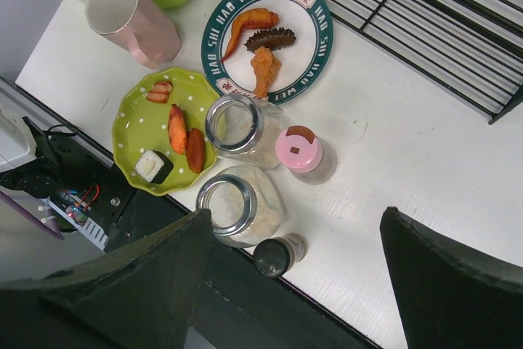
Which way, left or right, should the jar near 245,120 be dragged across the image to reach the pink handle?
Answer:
left
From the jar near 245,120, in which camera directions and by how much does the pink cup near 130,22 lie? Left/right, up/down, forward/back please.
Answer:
left 156 mm, up 134 mm, forward 41 mm
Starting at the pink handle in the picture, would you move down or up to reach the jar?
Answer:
down
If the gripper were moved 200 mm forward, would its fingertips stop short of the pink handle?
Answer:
yes
